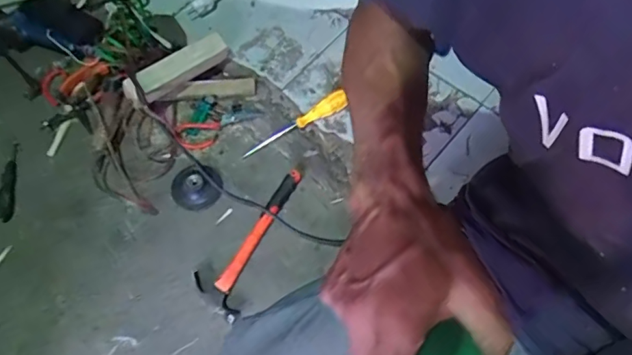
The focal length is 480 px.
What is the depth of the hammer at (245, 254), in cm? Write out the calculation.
Edge pixels: (296, 169), (227, 322)
True size across the line of sight ≈ 27.3 cm
Apparent size = √((296 - 227)² + (322 - 169)²) = 168 px
Distance = focal length · true size / apparent size = 480 · 27.3 / 168 = 78.0 cm
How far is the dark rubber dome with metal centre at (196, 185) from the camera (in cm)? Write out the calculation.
Edge pixels: (171, 185), (222, 185)
True size across the line of sight ≈ 8.6 cm
Apparent size = 222 - 171 = 51 px
Distance = focal length · true size / apparent size = 480 · 8.6 / 51 = 80.9 cm
